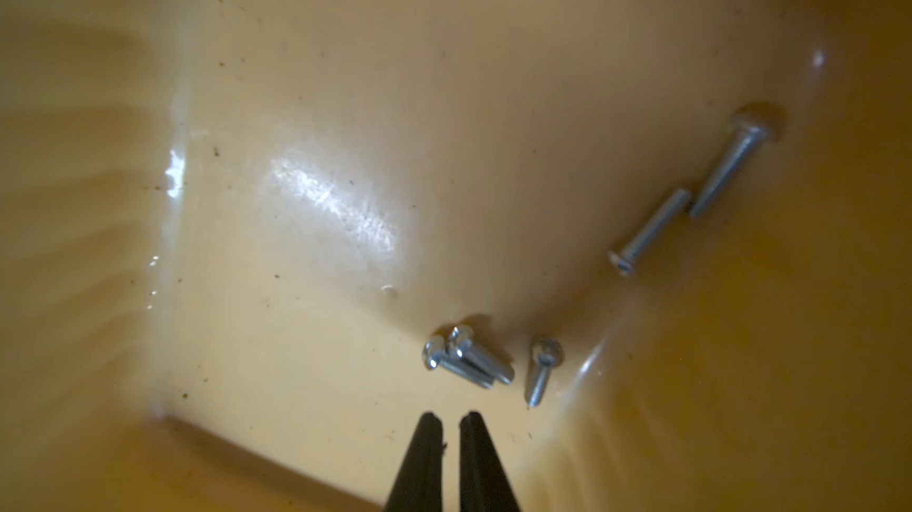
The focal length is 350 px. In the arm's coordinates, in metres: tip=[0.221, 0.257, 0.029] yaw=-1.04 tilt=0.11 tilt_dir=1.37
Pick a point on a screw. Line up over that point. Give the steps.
Screw: at (546, 351)
Where the gripper would land: (438, 372)
Error right in the image ≈ 0.032 m
Error up in the image ≈ 0.011 m
Image right, in the arm's axes = (cos(yaw), sin(yaw)) = (cos(-1.04), sin(-1.04)) = (0.506, -0.862)
Image up, in the arm's axes = (-sin(yaw), cos(yaw)) = (0.862, 0.506)
Move = error right * image right + error up * image up = 0.032 * (0.506, -0.862) + 0.011 * (0.862, 0.506) = (0.026, -0.022) m
New position = tip + move = (0.221, 0.257) + (0.026, -0.022) = (0.247, 0.235) m
Distance to move = sqrt(0.026^2 + (-0.022)^2) = 0.034 m
Lined up already (within 0.02 m)? 0.034 >= 0.02, so no
